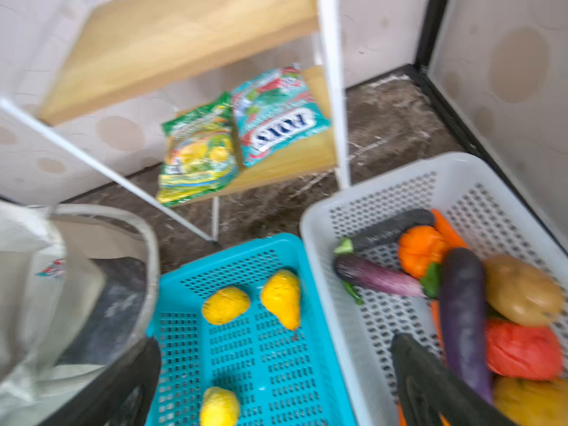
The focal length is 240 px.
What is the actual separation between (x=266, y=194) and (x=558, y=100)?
0.48m

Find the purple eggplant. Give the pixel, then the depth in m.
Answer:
(463, 313), 0.283 m

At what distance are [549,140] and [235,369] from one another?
0.60m

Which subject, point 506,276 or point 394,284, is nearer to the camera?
point 506,276

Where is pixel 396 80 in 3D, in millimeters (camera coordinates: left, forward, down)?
(-265, 569, -295)

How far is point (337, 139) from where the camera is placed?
0.910ft

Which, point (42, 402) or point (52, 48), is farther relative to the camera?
point (52, 48)

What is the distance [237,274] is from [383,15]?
577mm

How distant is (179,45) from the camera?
8.18 inches

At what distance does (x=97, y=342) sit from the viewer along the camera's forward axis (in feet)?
0.96

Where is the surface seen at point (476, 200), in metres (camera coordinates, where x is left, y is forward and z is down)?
(-0.275, 0.348, -0.017)

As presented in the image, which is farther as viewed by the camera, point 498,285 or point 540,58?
point 540,58

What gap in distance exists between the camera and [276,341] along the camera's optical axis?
399mm

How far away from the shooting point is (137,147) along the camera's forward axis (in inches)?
25.17

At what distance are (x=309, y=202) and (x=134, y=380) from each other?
435mm

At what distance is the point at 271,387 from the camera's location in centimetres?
37.0

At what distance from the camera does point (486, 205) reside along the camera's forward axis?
335 mm

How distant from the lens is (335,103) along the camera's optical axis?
23.5 centimetres
